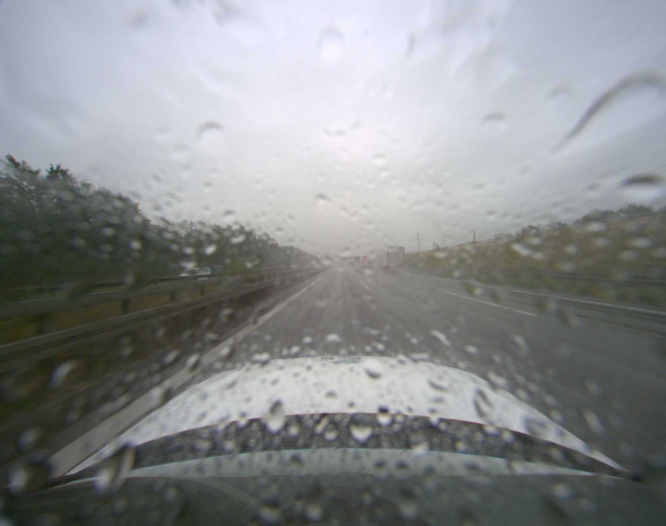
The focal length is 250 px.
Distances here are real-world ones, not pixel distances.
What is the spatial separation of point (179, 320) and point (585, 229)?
30.0 meters

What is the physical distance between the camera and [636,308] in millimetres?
7798

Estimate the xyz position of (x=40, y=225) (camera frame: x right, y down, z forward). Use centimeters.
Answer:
(-2846, -338, 2391)

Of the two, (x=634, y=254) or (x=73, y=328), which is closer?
(x=73, y=328)

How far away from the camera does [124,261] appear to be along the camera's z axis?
1338 inches

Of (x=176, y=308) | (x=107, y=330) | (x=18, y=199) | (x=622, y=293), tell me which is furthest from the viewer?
(x=18, y=199)

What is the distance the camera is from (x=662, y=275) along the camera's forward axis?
390 inches

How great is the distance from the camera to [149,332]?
5.39 m

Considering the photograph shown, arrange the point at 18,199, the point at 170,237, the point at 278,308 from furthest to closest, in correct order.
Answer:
the point at 170,237 > the point at 18,199 > the point at 278,308

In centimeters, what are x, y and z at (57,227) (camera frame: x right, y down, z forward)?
(-2904, -352, 2584)

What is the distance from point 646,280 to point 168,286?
56.3ft

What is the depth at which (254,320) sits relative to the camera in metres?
6.79

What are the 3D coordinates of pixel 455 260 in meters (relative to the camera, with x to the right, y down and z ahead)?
(16.41, -0.21, 34.68)

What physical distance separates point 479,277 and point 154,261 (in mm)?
43683

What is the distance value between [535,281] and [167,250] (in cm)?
4956

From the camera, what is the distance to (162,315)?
5.34 m

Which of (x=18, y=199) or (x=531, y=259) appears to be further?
(x=18, y=199)

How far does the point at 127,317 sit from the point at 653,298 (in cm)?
1694

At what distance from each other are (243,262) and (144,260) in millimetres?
36239

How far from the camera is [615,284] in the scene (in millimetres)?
11571

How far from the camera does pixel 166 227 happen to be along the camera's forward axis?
47.7 metres

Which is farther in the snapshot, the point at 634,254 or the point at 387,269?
the point at 387,269

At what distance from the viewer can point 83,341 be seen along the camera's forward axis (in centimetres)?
366
